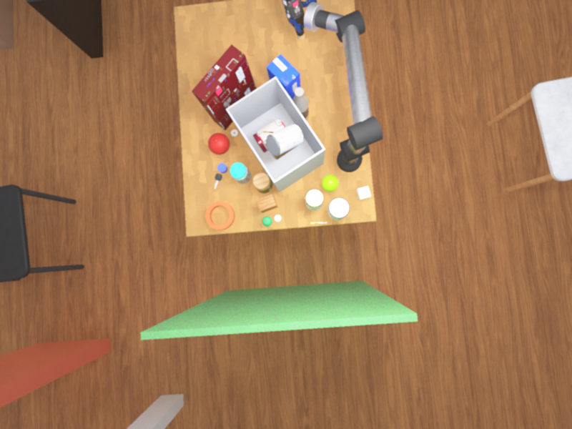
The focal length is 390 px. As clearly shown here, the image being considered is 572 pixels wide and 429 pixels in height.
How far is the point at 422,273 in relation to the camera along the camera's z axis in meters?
2.103

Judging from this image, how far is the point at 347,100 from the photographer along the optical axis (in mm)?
1507

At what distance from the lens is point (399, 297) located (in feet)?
6.890

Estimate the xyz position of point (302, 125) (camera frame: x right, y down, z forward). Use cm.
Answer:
(5.9, -31.1, 136.2)

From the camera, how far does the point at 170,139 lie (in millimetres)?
2263

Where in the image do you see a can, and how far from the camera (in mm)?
(338, 209), 1361 mm

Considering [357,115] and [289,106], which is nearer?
[357,115]

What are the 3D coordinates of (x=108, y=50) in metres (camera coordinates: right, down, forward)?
(-1.066, -0.985, 2.338)

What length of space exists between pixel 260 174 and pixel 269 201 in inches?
4.18

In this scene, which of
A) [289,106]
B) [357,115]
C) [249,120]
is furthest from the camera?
[249,120]

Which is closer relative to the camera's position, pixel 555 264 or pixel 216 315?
pixel 216 315

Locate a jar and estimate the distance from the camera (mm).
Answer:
[262,182], 1399 mm

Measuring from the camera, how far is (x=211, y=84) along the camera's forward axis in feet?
4.051

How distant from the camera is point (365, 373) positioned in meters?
2.076

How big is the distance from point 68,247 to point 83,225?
14.9 centimetres

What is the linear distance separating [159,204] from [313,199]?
119.8cm

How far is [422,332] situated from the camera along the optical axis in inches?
81.73

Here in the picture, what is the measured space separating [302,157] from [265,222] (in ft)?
0.950

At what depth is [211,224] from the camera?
1472 millimetres
